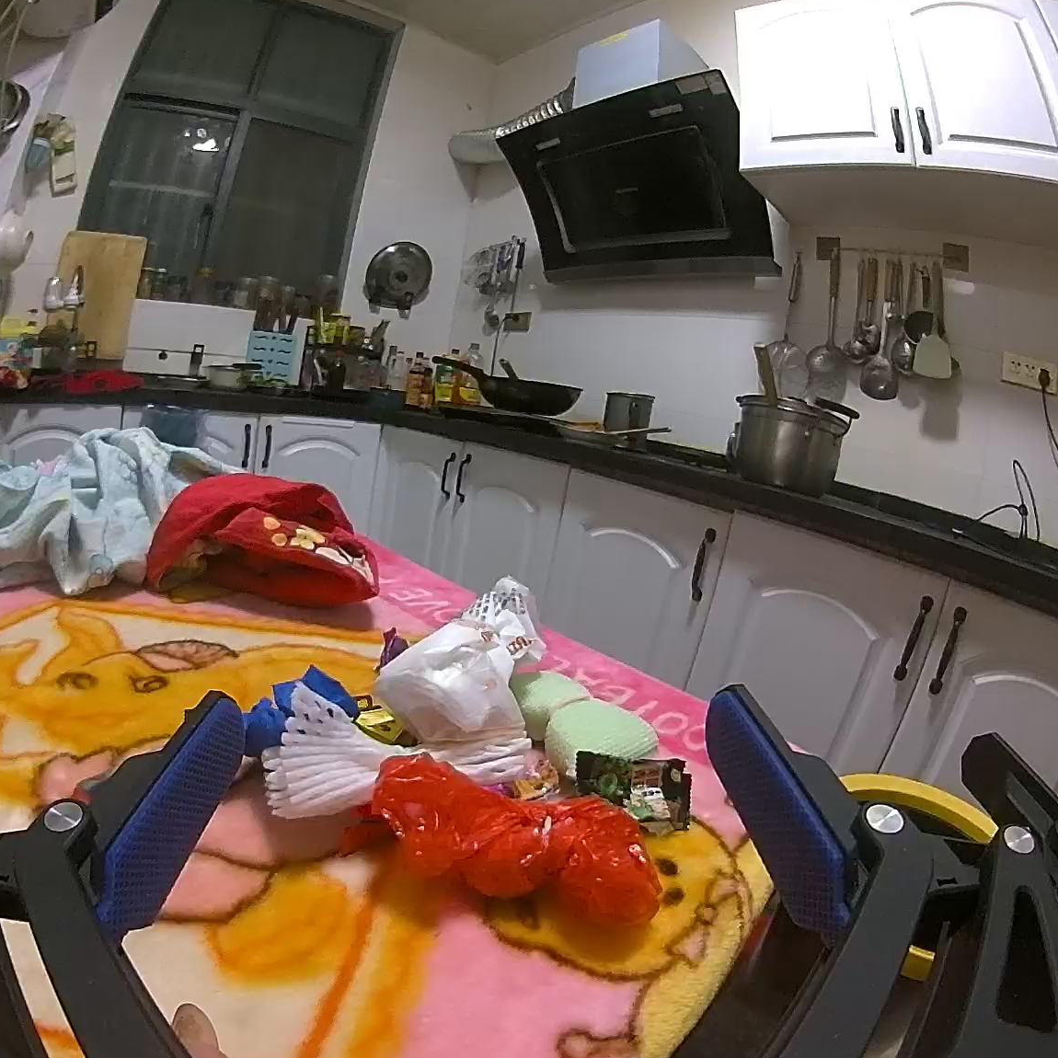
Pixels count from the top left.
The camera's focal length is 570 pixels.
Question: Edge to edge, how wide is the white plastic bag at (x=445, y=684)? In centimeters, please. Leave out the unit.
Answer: 7.0

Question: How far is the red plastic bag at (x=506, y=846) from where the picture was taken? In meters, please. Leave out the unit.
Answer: 0.217

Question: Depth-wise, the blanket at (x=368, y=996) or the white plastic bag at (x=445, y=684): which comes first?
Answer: blanket

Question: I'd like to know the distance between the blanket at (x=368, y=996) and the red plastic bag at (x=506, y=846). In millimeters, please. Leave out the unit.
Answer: 88

